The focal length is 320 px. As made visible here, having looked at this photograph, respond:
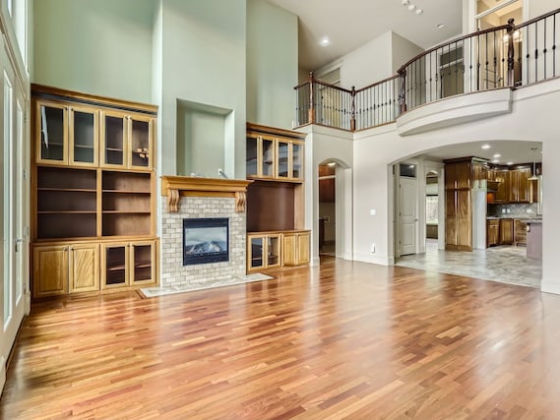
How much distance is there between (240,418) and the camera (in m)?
1.89

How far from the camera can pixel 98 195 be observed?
4.86m

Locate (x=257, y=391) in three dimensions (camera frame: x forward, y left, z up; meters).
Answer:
(2.17, 0.16, -1.25)

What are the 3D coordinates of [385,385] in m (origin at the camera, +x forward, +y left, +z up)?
(2.30, -0.75, -1.25)

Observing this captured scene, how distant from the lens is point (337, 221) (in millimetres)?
8179

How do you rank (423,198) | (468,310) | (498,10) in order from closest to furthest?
(468,310)
(498,10)
(423,198)

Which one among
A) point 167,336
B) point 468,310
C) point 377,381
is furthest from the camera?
point 468,310

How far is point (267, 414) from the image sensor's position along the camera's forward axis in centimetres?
194

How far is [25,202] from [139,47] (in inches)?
130

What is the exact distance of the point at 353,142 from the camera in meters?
7.87

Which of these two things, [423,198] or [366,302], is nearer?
[366,302]

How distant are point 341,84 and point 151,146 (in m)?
6.21

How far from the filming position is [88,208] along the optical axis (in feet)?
16.3

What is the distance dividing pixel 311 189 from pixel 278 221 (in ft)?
3.41

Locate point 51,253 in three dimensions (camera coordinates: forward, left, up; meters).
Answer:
(4.29, 3.19, -0.60)

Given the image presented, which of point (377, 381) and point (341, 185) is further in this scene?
point (341, 185)

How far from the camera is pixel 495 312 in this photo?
3.96 m

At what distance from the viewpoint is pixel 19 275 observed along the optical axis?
11.0 feet

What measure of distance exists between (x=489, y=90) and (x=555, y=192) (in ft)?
6.05

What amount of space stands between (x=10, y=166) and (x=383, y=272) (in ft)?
19.5

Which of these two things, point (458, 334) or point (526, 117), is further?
point (526, 117)

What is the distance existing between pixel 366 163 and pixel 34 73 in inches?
257

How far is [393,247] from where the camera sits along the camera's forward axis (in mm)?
7360
